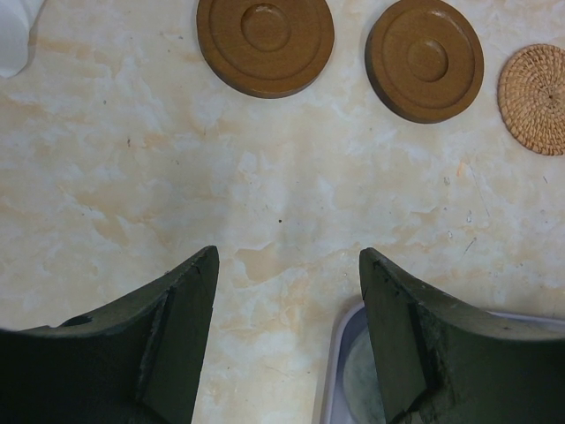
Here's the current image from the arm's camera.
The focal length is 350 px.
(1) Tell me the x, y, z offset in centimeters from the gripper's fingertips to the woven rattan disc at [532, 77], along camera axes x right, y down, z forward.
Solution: 23.0, -14.6, 17.2
